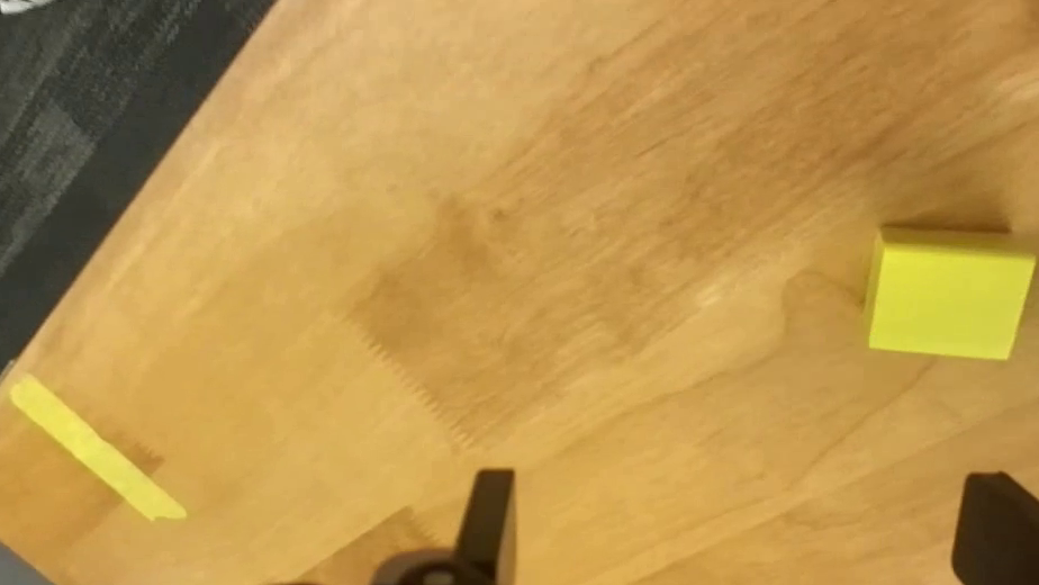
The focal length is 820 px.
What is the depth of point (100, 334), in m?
0.33
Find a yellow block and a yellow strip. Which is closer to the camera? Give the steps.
Yellow block: pixel (950, 299), depth ~ 20.3 cm
Yellow strip: pixel (98, 449), depth ~ 37.0 cm
Depths: 20.3 < 37.0
Closer: yellow block
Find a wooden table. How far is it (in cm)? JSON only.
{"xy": [576, 388], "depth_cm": 28.3}
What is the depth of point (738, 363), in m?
0.26
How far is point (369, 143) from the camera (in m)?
0.26
